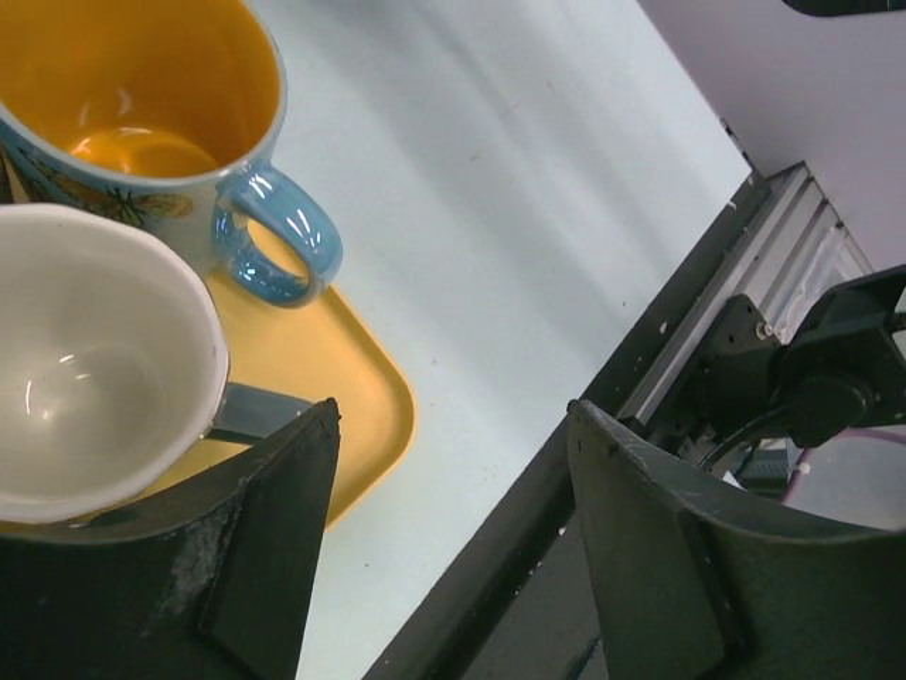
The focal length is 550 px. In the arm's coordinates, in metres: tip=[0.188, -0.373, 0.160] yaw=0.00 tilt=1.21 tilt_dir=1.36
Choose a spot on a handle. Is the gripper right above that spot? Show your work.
Handle: at (252, 414)
Going straight down, the gripper lands at: (313, 453)
Offset right in the image ≈ -0.045 m
Offset up in the image ≈ 0.003 m
Image right, in the arm's axes = (cos(yaw), sin(yaw)) = (cos(0.00), sin(0.00)) = (1.000, 0.000)
Image up, in the arm's axes = (-sin(yaw), cos(yaw)) = (0.000, 1.000)
Move = offset right × image right + offset up × image up = -0.045 × (1.000, 0.000) + 0.003 × (0.000, 1.000) = (-0.045, 0.003) m
New position = tip + move = (0.188, -0.373) + (-0.045, 0.003) = (0.143, -0.370) m
Distance to move = √((-0.045)² + 0.003²) = 0.045 m
Lined up (within 0.02 m)? 0.045 ≥ 0.02, so no
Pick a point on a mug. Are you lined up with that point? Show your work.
Mug: at (143, 109)
Going straight down, the gripper lands at: (313, 453)
Offset right in the image ≈ -0.094 m
Offset up in the image ≈ 0.143 m
Image right, in the arm's axes = (cos(yaw), sin(yaw)) = (cos(0.00), sin(0.00)) = (1.000, 0.000)
Image up, in the arm's axes = (-sin(yaw), cos(yaw)) = (0.000, 1.000)
Move = offset right × image right + offset up × image up = -0.094 × (1.000, 0.000) + 0.143 × (0.000, 1.000) = (-0.094, 0.143) m
New position = tip + move = (0.188, -0.373) + (-0.094, 0.143) = (0.094, -0.230) m
Distance to move = √((-0.094)² + 0.143²) = 0.171 m
Lined up (within 0.02 m)? 0.171 ≥ 0.02, so no
